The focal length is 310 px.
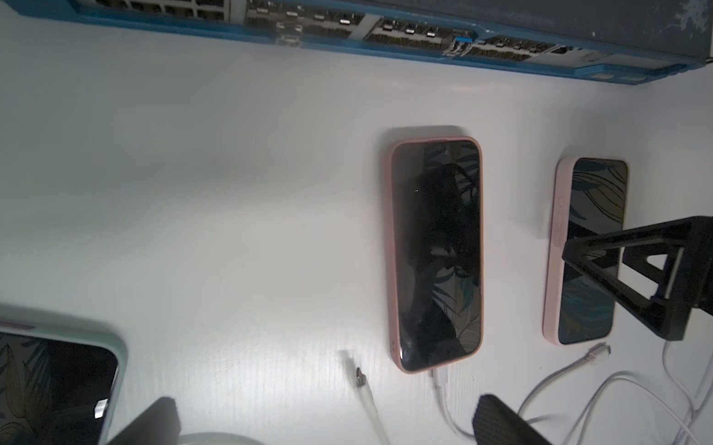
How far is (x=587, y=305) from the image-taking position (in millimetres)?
285

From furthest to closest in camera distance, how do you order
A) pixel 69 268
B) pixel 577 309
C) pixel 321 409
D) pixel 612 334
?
1. pixel 612 334
2. pixel 577 309
3. pixel 321 409
4. pixel 69 268

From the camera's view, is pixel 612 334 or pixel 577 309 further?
pixel 612 334

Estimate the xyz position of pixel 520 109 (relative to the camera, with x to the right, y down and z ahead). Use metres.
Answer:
(0.123, -0.080, 0.251)

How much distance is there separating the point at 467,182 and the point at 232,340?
0.591 ft

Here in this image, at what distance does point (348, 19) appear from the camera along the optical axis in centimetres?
16.0

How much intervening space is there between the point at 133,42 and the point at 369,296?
18.7 centimetres

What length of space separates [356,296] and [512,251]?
13.7 centimetres

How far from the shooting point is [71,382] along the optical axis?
133 mm

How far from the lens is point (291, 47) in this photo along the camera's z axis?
0.176 metres

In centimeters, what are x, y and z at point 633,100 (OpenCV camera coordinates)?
(24.5, -10.2, 30.5)

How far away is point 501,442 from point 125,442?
94 mm

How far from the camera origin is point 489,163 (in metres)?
0.242

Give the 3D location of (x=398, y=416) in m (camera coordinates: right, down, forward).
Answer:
(0.029, 0.132, 0.222)

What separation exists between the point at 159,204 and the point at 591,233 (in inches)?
12.88

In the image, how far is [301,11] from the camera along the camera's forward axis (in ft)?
0.487

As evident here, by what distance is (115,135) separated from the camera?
0.142 m

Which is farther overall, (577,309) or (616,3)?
(577,309)

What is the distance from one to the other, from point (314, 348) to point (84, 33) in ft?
0.649

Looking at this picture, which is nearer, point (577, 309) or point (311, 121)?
point (311, 121)

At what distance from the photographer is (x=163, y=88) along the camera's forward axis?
0.150 meters

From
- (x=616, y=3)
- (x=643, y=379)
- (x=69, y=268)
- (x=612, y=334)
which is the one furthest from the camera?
(x=643, y=379)

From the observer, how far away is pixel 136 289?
0.149 m
